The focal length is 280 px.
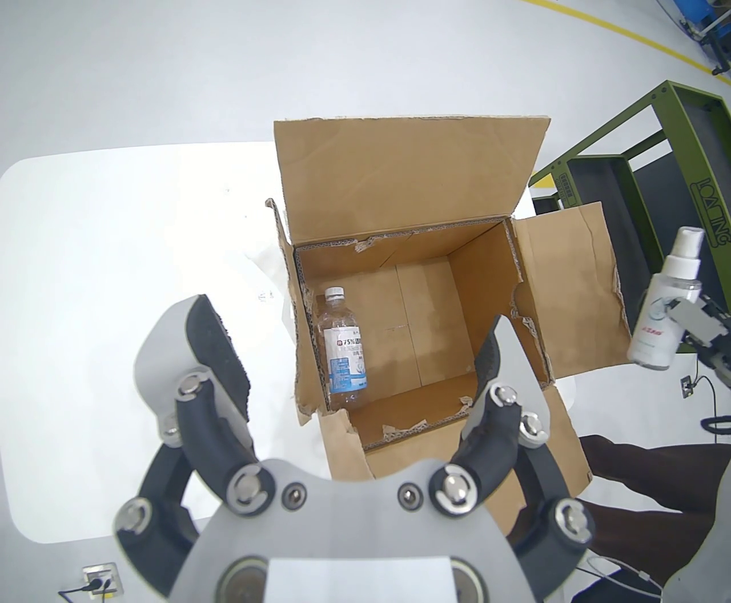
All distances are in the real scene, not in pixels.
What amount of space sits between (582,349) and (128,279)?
2.181 feet

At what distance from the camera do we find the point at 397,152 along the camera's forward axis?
0.265m

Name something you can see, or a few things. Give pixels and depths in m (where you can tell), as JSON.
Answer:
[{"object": "green cart", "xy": [656, 149]}, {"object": "bottle", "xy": [344, 354], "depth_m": 0.395}]

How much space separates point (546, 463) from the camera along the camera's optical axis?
0.253 feet

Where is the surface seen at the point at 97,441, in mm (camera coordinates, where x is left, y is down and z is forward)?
(371, 198, 365)

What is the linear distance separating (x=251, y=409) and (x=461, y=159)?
442mm

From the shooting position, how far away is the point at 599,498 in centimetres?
120.1

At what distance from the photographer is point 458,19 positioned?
1.512 metres

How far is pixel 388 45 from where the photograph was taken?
53.75 inches

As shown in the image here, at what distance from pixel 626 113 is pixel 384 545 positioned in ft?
3.570

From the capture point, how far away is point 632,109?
635 mm

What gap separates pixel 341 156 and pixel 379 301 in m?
0.274

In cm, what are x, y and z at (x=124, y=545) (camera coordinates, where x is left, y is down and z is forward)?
(5.4, 5.7, 5.7)

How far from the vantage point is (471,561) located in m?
0.050

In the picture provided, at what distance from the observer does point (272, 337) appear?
43.9 cm

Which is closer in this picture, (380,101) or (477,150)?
(477,150)

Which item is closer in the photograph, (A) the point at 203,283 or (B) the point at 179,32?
(A) the point at 203,283

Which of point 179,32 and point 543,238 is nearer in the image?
point 543,238
